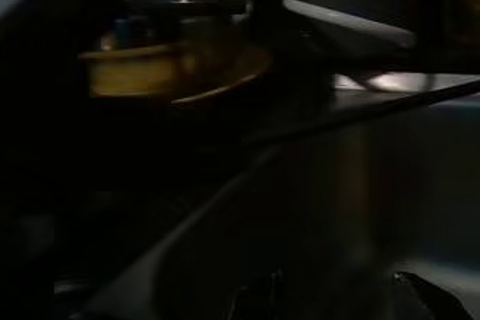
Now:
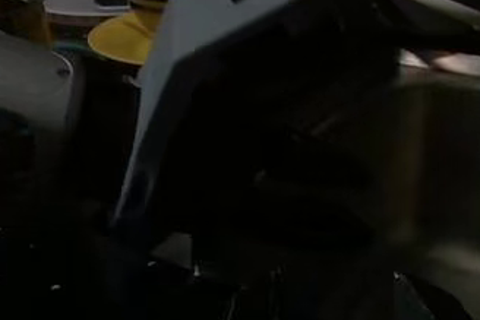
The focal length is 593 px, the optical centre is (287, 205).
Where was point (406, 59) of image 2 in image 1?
[340, 83]
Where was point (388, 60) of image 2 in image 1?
[323, 86]
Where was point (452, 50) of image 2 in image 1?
[383, 69]
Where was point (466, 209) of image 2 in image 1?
[418, 224]
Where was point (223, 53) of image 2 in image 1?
moved
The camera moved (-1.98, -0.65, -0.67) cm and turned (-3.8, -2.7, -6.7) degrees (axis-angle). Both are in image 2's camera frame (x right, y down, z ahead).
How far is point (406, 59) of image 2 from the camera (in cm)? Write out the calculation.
Match in image 1: (340, 83)
Lens distortion: small
Corrected for the turn = (340, 83) rotated by (3.8, 2.7, 6.7) degrees = (386, 49)
Disparity in x = 386 - 406 = -20 px
Pixels from centre = 386 - 287 = 99 px
Depth = (focal length * move right - pixels from centre * move ahead) / disparity = (593 * (-1.98) - 99 * (-0.67)) / (-20) = (-1174.14 - (-66.33)) / (-20) = -1107.81 / (-20) = 55.4 cm
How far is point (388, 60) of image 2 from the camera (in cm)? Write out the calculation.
Match in image 1: (323, 86)
Lens distortion: small
Corrected for the turn = (323, 86) rotated by (3.8, 2.7, 6.7) degrees = (368, 51)
Disparity in x = 368 - 388 = -20 px
Pixels from centre = 368 - 287 = 81 px
Depth = (focal length * move right - pixels from centre * move ahead) / disparity = (593 * (-1.98) - 81 * (-0.67)) / (-20) = (-1174.14 - (-54.27)) / (-20) = -1119.87 / (-20) = 56.0 cm
